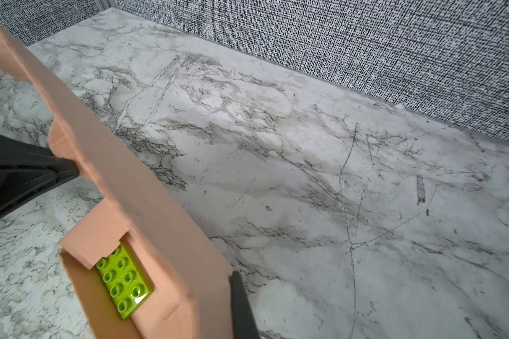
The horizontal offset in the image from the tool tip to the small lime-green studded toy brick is 9.1 cm to the left.
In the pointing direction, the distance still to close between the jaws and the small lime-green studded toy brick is 5.9 cm.
